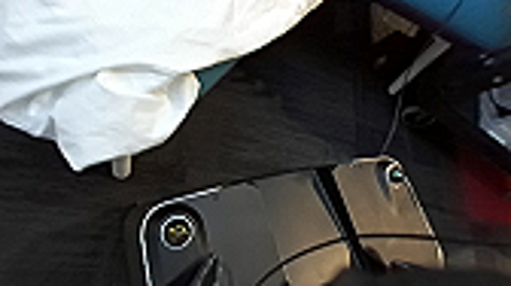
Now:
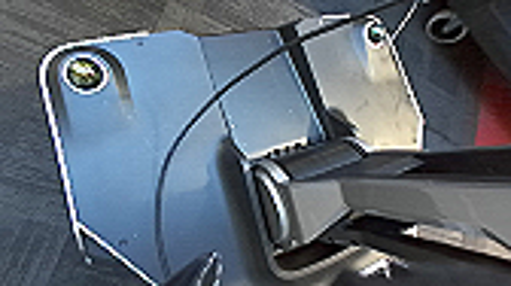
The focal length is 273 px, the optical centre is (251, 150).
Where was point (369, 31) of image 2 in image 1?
[391, 174]
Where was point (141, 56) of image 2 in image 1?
[217, 209]
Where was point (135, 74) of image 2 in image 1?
[213, 226]
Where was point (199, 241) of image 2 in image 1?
out of view
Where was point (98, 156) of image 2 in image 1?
out of view
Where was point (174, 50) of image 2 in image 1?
[242, 202]
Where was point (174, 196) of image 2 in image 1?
out of view
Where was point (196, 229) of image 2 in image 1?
out of view
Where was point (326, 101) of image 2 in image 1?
[363, 241]
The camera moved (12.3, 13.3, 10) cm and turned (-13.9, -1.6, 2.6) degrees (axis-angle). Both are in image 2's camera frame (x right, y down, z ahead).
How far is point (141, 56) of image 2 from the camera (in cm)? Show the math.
In image 1: (217, 209)
Lens distortion: small
Corrected for the turn = (217, 209) rotated by (13.9, 1.6, -2.6) degrees = (227, 143)
Parallax in y = 143 - 56 = 87 px
Pixels from centre = 143 - 150 = -7 px
Depth = (focal length * move down - pixels from centre * move ahead) / parallax = (273 * 13.3 - (-7) * 10) / 87 = (3630.9 - (-70)) / 87 = 3700.9 / 87 = 42.5 cm
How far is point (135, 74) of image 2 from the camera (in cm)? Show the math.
In image 1: (213, 226)
Lens distortion: small
Corrected for the turn = (213, 226) rotated by (13.9, 1.6, -2.6) degrees = (224, 159)
Parallax in x = 224 - 135 = 89 px
Pixels from centre = 224 - 251 = -27 px
Depth = (focal length * move right - pixels from centre * move ahead) / parallax = (273 * 12.3 - (-27) * 10) / 89 = (3357.9 - (-270)) / 89 = 3627.9 / 89 = 40.8 cm
